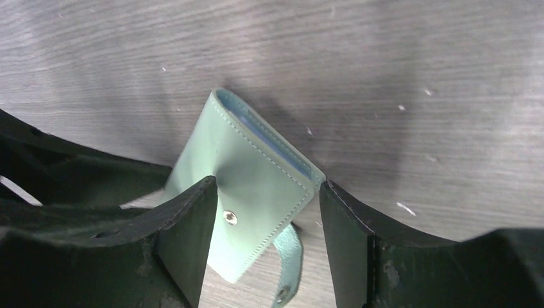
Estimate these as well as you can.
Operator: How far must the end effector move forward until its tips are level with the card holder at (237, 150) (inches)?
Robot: About 0.3 inches along the axis.
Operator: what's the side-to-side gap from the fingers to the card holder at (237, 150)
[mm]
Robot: It comes to 15 millimetres to the left.
